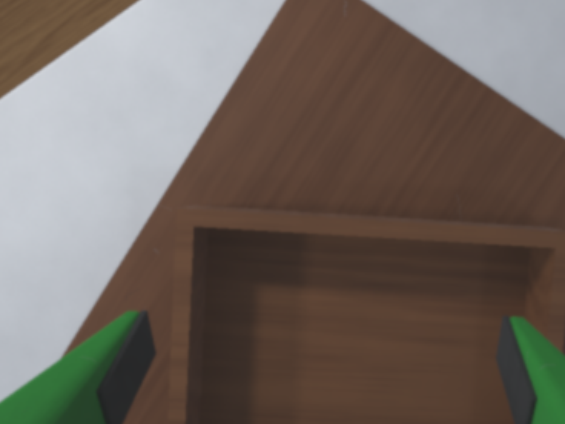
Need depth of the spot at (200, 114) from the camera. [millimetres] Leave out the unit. 304
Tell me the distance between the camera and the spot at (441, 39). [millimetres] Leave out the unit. 293
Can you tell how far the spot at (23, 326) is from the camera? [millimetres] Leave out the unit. 316
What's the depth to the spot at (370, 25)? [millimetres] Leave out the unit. 294
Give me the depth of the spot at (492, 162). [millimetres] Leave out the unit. 292
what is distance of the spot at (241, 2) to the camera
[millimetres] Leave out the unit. 300
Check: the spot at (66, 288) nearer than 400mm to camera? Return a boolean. true
